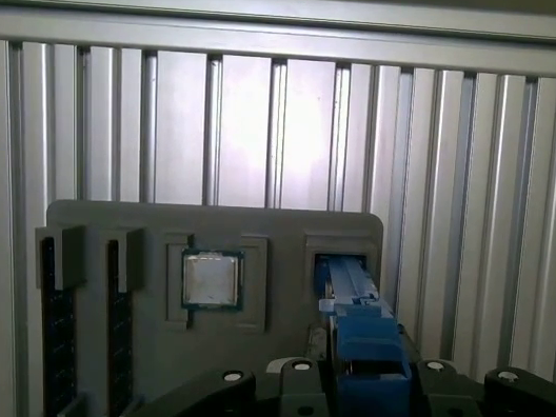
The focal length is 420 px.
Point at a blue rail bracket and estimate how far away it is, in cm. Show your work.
Pixel: (375, 373)
Edges: (336, 354), (402, 343)
Size in pixels = sqrt((402 - 336)^2 + (354 - 343)^2) = 67 px
Real size: about 2.1 cm
Depth = focal length * real size / size in pixels = 420 * 2.1 / 67 = 13.2 cm
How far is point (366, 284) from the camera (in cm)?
19.0
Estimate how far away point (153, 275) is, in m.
0.252
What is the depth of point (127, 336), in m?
0.255
